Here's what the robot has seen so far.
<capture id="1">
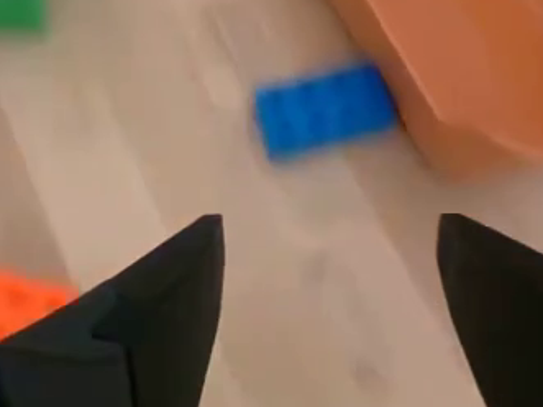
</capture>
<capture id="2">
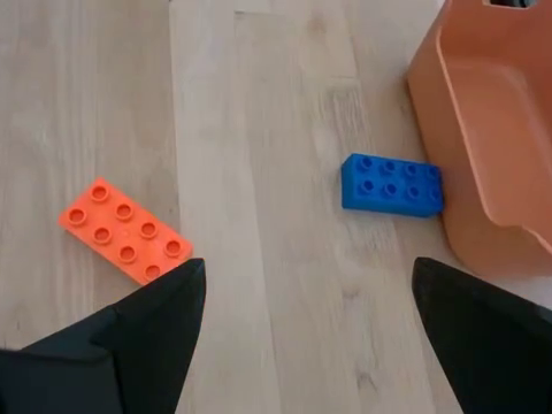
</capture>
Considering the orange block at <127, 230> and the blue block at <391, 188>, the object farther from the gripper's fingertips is the blue block.
